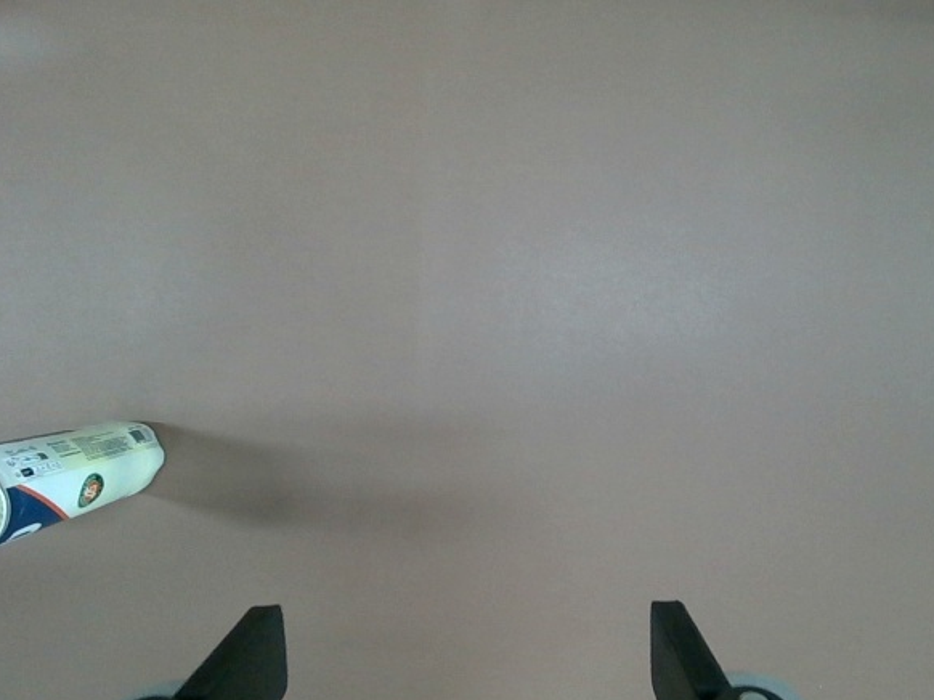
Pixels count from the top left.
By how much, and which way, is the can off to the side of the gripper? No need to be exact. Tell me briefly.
32 cm to the left, approximately.
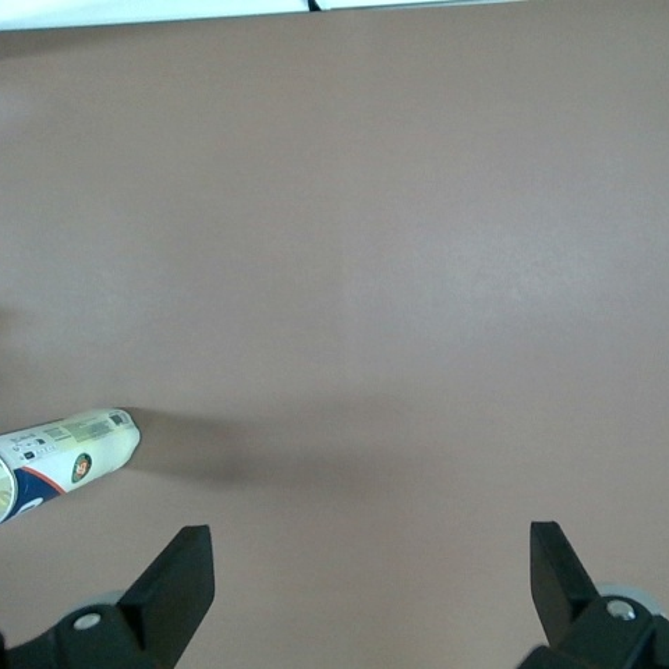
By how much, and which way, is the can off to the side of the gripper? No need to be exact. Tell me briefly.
30 cm to the left, approximately.
